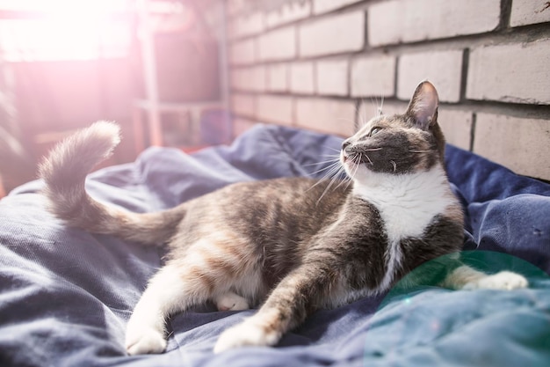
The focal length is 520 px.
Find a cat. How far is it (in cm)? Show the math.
Position in the image: (285, 229)
Edges: (57, 215), (461, 215)
Size in pixels = 461 − 57 = 404 px
Physical size ≈ 51.0 cm
Depth = focal length × physical size / size in pixels = 520 × 51.0 / 404 = 65.6 cm
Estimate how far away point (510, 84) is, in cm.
68.8
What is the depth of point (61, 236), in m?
0.667
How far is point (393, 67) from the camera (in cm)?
90.1
